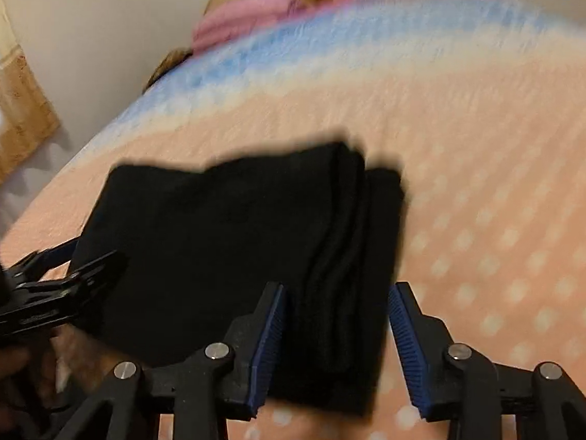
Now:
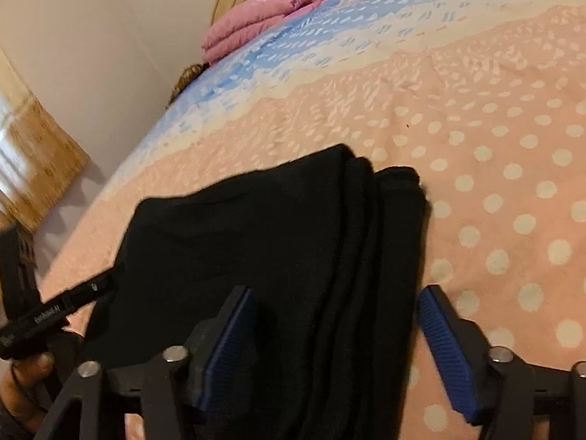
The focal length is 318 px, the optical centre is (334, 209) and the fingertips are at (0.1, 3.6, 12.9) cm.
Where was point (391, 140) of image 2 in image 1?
[380, 148]
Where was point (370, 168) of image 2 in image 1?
[362, 165]
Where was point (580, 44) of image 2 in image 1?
[552, 92]
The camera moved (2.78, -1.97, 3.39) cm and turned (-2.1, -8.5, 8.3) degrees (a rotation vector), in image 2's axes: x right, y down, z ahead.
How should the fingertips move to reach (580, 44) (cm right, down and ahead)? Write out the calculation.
Match in image 1: (552, 92)
Lens distortion: too large to triangulate
Estimated depth ≈ 15.7 cm
Right of the camera ≈ 18.2 cm
Down from the camera ≈ -12.1 cm
Offset = (right, down, depth) - fingertips = (18.2, -12.1, 15.7) - (0.1, 3.6, 12.9) = (18.1, -15.7, 2.8) cm
Would the fingertips close on that exact spot? no
